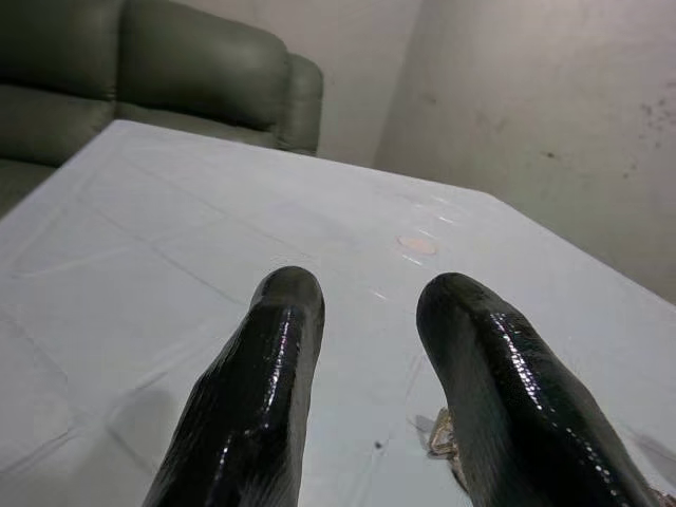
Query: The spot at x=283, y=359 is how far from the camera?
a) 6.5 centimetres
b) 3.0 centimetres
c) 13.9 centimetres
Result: a
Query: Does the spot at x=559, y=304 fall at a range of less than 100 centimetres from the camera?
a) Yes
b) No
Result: a
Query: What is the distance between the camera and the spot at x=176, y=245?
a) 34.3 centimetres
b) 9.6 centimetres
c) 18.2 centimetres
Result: a
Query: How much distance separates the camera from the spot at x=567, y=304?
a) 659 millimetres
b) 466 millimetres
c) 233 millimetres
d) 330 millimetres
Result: b
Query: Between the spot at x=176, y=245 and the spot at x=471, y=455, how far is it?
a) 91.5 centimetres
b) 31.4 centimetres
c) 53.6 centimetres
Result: b
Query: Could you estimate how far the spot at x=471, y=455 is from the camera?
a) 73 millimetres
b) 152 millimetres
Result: a
